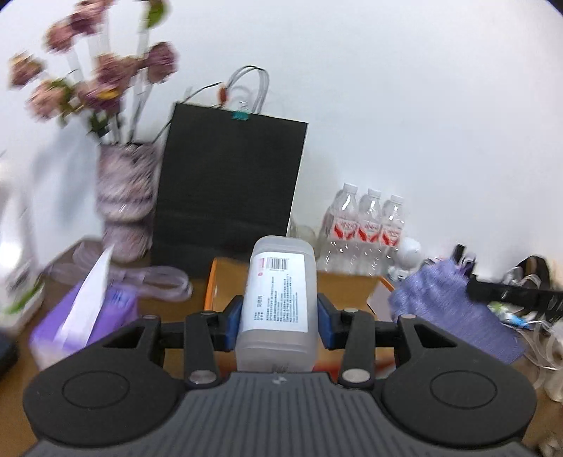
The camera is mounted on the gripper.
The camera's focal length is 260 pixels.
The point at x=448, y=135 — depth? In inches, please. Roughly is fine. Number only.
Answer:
22
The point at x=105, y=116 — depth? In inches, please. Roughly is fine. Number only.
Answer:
14
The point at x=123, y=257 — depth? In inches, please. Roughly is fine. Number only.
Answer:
19
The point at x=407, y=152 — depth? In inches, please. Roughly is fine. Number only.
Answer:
23
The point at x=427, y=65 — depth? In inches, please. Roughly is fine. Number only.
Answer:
20
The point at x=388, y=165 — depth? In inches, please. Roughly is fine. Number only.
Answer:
23
